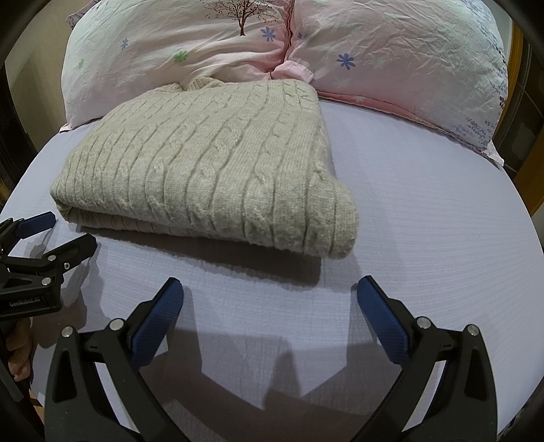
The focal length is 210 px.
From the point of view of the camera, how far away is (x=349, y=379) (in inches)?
3.46

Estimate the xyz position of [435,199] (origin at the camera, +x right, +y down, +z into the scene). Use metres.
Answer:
(0.170, -0.023, 0.161)

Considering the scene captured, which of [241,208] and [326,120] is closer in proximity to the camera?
[241,208]

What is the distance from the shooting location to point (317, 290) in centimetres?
12.1

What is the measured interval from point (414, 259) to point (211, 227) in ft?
0.478

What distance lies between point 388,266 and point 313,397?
99 millimetres

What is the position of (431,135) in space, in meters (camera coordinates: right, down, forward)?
(0.255, -0.136, 0.229)

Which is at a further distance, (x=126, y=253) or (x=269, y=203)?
(x=126, y=253)

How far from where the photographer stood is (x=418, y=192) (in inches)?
6.53

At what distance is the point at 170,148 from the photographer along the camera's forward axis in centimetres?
10.7

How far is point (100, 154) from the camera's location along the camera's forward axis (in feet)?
0.355

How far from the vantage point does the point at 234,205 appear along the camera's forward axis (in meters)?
0.091

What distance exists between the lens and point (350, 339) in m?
0.102

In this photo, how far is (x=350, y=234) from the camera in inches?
3.45

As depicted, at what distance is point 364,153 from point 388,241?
0.099 metres

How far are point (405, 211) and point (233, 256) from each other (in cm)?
14.7

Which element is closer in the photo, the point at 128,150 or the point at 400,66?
the point at 128,150
